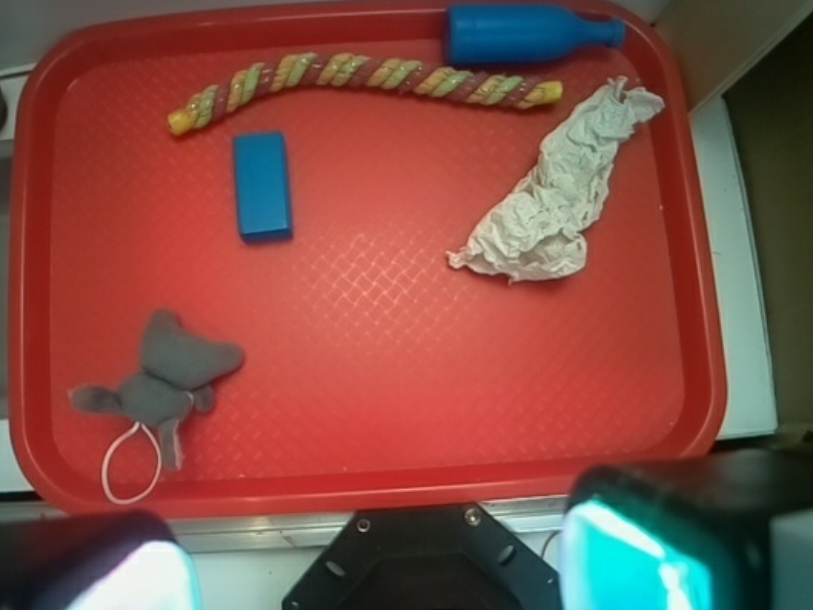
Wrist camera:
**Which way should the wrist shift in the image, left or right, to go from hovering above the blue cylinder @ x=486, y=33 to hovering above the blue block @ x=263, y=205?**
left

**Suppose someone mistakenly exchanged the positions of the blue cylinder @ x=486, y=33 and the gray plush animal. Would the gray plush animal end up on the left or right of the blue cylinder @ x=486, y=33 from this camera's view?**
right

**If every pixel's y were replaced by height minus y, which side would the gray plush animal land on, right or left?**
left

